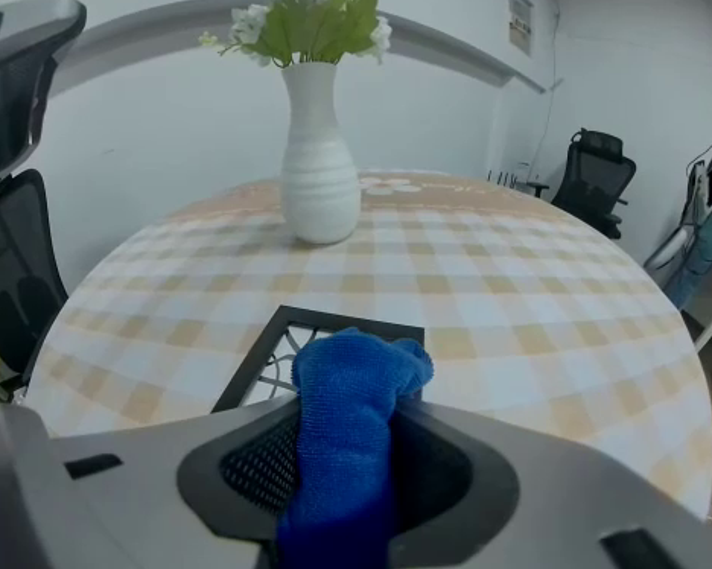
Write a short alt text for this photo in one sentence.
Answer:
A gripper holds a blue cloth over a dark-framed item on a table with a checked cover, with flowers standing behind.
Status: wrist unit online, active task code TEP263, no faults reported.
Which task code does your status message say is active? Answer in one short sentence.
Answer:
The active task code is TEP263.
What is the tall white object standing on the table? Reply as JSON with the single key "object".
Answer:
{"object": "vase"}
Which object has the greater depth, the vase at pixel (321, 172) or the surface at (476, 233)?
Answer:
surface at (476, 233)
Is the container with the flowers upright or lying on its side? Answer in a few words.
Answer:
It is upright.
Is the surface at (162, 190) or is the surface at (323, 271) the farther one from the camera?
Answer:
surface at (162, 190)
